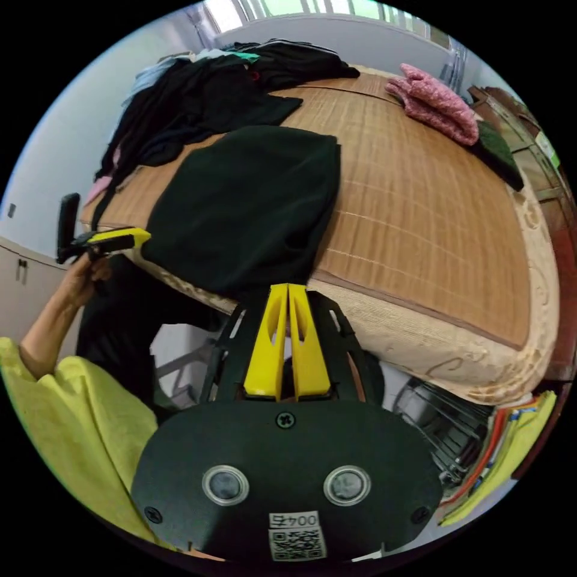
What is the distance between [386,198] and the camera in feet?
0.695

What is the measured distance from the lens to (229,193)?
0.197 metres

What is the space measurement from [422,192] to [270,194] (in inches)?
10.55

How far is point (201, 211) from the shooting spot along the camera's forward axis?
200mm

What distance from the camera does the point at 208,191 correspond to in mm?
199

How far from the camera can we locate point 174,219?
0.207 metres

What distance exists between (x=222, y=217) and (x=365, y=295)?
0.210 meters

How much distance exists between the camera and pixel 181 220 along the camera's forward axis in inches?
8.06

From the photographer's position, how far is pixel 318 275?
0.685ft

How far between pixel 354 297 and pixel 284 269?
0.301 feet

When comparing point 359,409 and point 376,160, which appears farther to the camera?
point 376,160

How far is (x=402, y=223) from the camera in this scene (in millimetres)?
202

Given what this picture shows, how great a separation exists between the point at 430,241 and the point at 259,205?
255mm

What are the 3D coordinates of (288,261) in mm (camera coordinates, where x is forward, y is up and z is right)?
(190, 36, 0)

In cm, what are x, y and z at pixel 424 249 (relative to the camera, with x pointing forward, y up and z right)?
(19.2, 6.4, 19.8)

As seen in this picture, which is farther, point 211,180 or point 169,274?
point 169,274

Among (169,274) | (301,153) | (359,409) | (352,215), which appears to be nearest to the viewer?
(359,409)

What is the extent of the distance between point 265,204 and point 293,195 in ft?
0.117

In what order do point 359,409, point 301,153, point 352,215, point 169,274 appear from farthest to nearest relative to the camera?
1. point 169,274
2. point 352,215
3. point 301,153
4. point 359,409

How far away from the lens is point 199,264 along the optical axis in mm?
207

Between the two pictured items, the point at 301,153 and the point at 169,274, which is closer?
the point at 301,153

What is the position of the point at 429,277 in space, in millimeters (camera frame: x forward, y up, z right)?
(185, 22, 198)

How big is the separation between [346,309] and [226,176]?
245mm
